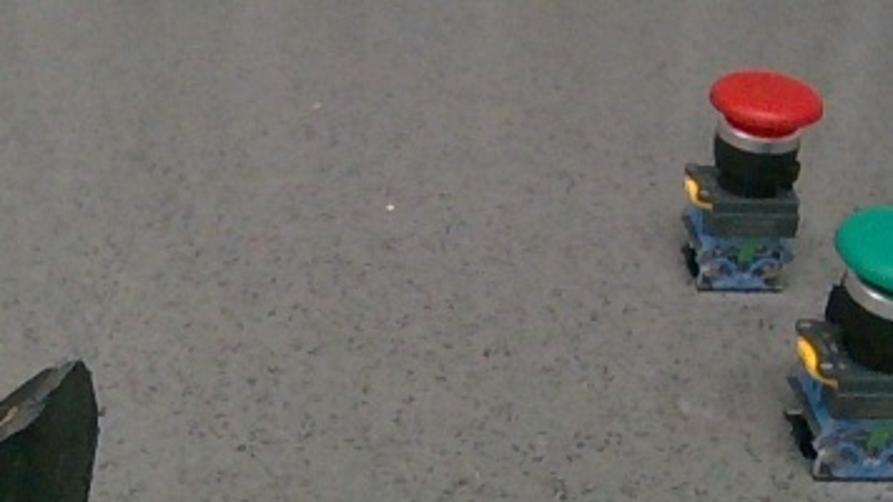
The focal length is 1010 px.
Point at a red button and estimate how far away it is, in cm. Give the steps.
Position in the image: (761, 104)
Endpoints: (713, 104), (821, 104)
Size in the image = 821 - 713 = 108 px
True size ~ 3.6 cm
Distance = focal length * true size / size in the image = 1010 * 3.6 / 108 = 33.7 cm
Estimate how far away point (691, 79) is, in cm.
55.2
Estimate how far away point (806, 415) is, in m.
0.30
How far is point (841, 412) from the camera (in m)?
0.28
